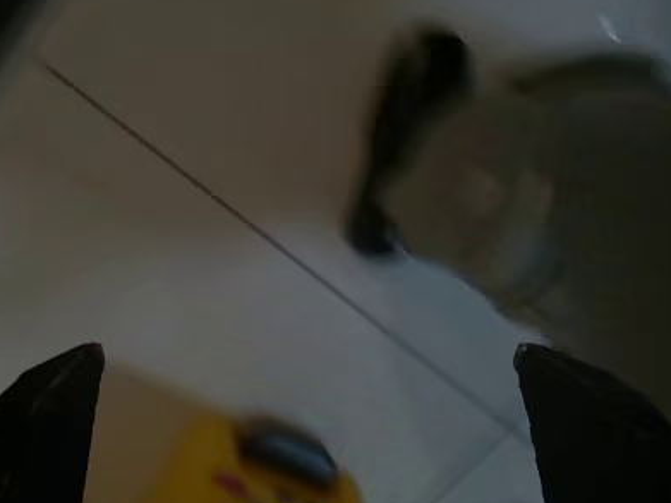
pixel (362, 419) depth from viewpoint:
67.0cm
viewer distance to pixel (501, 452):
70.2cm
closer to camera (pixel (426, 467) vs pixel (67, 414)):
Pixel (67, 414)
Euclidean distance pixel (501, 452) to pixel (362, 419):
15.2cm
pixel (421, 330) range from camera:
65.3cm
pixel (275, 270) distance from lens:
61.7cm
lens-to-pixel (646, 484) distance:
8.0cm
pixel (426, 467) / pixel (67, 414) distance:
65.3cm
